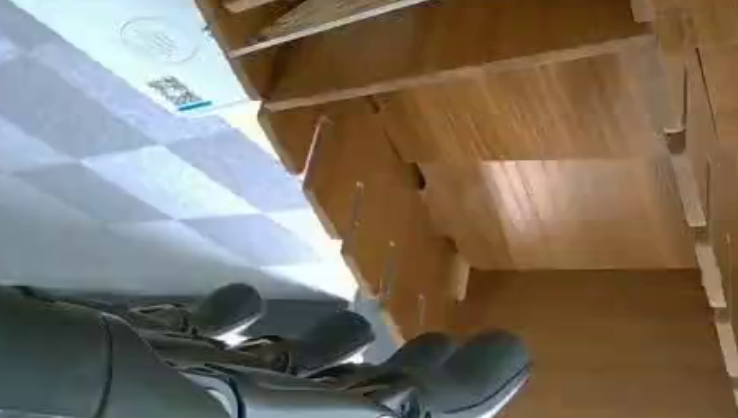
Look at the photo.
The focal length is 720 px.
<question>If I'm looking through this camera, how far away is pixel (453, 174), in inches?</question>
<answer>10 inches.</answer>
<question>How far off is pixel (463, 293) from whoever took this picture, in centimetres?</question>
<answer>27 centimetres or so.</answer>
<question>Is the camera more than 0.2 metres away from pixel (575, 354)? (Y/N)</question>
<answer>Y</answer>
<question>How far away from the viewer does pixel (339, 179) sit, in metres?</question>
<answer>Maybe 0.22 metres.</answer>
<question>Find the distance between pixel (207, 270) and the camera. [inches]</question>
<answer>About 140 inches from the camera.</answer>
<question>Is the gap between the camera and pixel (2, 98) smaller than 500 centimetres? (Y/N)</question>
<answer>Y</answer>
